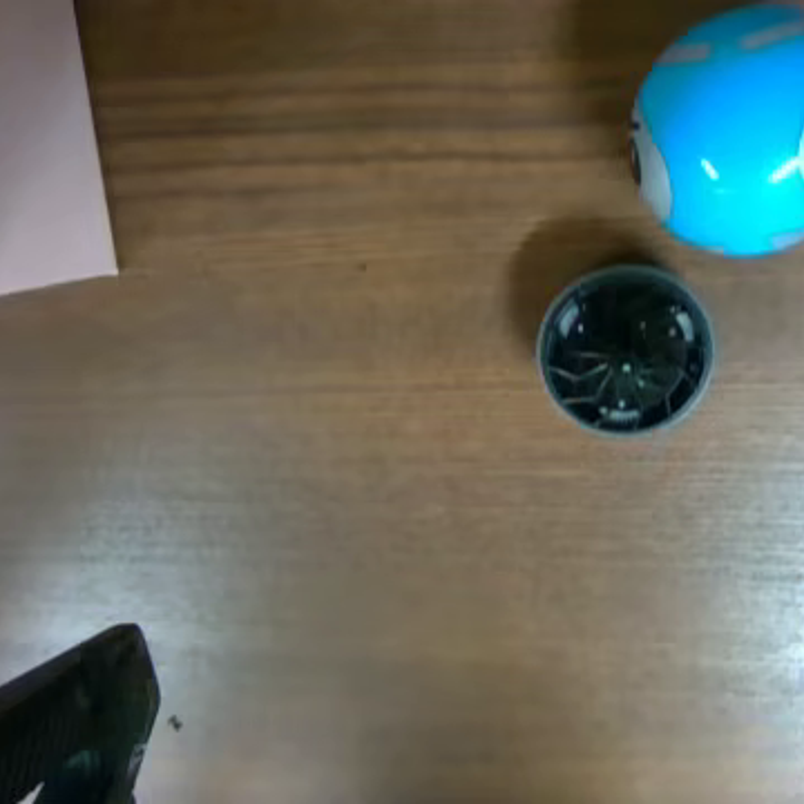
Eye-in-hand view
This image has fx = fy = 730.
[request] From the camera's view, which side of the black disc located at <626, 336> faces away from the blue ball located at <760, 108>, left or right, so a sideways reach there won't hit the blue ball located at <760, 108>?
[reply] left
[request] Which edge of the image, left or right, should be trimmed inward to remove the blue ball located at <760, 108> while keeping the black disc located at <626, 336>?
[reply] right
